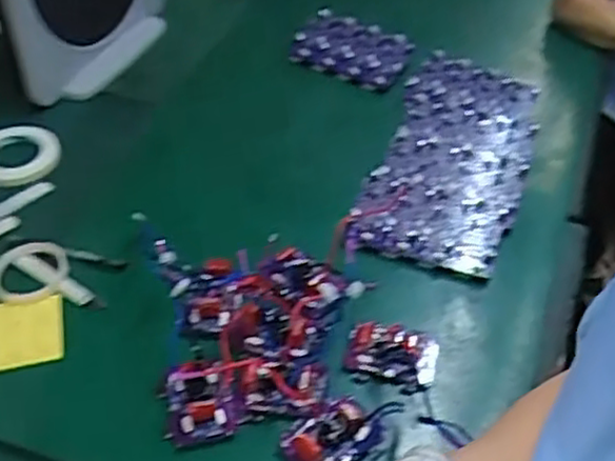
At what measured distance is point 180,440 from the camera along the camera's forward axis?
788mm

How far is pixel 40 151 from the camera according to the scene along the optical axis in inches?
43.36

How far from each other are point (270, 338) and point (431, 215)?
283mm

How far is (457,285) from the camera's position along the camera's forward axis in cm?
95.0

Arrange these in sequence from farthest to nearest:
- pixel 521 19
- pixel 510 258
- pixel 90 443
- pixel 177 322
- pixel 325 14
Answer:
pixel 521 19 > pixel 325 14 > pixel 510 258 > pixel 177 322 > pixel 90 443

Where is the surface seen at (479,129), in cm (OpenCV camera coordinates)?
(25.4, -14.8, 113.9)

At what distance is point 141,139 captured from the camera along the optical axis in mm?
1246

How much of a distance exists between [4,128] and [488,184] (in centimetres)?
70.3

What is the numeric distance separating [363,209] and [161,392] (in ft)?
1.16

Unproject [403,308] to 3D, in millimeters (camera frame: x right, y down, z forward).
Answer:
(115, 93, 920)

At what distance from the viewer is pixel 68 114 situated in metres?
1.20

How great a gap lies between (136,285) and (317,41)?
59.3cm

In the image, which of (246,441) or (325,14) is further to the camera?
(325,14)

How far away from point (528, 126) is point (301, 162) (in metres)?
0.36

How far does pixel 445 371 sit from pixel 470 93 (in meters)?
0.52

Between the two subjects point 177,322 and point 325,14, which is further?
point 325,14

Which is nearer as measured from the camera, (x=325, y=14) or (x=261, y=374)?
(x=261, y=374)

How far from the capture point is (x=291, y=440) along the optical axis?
77.9 centimetres

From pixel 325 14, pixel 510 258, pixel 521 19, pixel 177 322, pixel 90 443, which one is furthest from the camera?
pixel 521 19

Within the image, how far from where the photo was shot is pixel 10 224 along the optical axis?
1.03 m

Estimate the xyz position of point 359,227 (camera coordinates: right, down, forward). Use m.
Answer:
(0.067, -0.003, 0.991)

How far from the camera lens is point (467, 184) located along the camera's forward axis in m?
1.05

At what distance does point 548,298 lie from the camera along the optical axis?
0.94 m
